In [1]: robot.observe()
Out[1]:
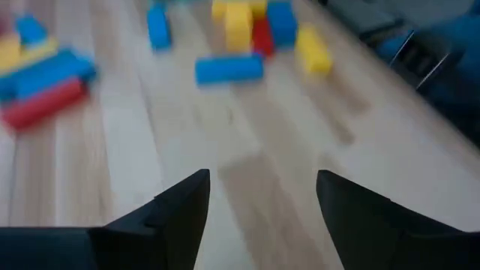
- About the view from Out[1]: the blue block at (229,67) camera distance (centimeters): 26.7
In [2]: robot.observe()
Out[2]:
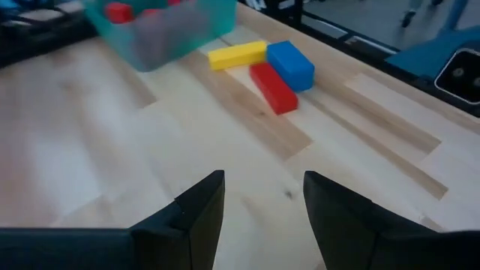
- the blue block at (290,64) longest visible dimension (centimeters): 7.0
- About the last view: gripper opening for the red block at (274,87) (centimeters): 2.7
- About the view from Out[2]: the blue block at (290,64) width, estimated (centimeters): 3.5
